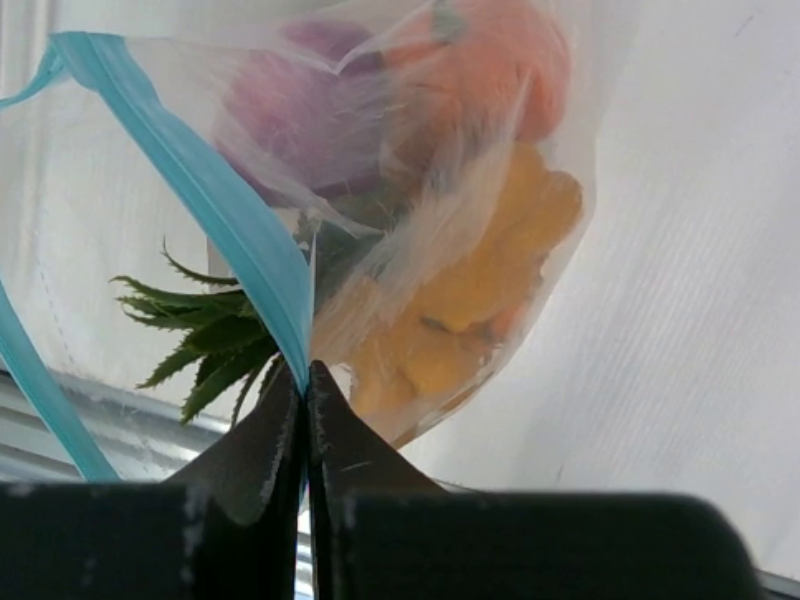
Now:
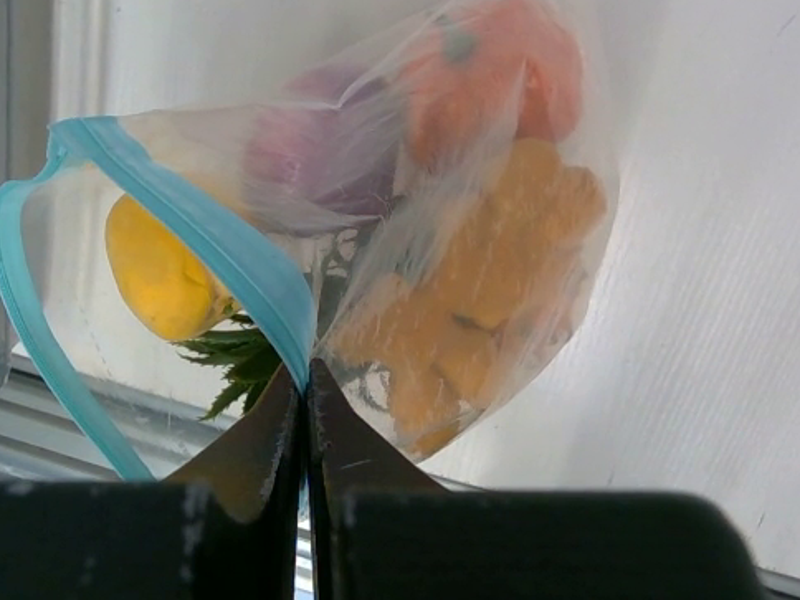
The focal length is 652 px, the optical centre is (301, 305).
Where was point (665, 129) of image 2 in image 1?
[627, 124]
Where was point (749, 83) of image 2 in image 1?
[710, 81]
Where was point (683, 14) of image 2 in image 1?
[650, 7]
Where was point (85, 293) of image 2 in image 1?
[25, 273]
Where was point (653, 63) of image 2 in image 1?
[619, 56]
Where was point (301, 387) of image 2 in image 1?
on the gripper
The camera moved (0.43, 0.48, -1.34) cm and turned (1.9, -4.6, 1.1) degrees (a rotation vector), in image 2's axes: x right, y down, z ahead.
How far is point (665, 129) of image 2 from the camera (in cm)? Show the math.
Same point in image 1: (627, 124)
Lens distortion: small
Corrected for the turn = (627, 124) rotated by (-1.9, 4.6, -1.1) degrees = (688, 133)
Shift in x = 688 - 665 = 23 px
Pixels from centre = 688 - 301 = 387 px
Depth = (focal length · move right - pixels from centre · move ahead) / shift = (652 · 0.43 - 387 · (-1.34)) / 23 = (280.36 - (-518.58)) / 23 = 798.94 / 23 = 34.7 cm
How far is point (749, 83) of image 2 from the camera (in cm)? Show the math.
Same point in image 1: (710, 81)
Lens distortion: small
Corrected for the turn = (710, 81) rotated by (-1.9, 4.6, -1.1) degrees = (777, 85)
Shift in x = 777 - 749 = 28 px
Pixels from centre = 777 - 301 = 476 px
Depth = (focal length · move right - pixels from centre · move ahead) / shift = (652 · 0.43 - 476 · (-1.34)) / 28 = (280.36 - (-637.84)) / 28 = 918.2 / 28 = 32.8 cm
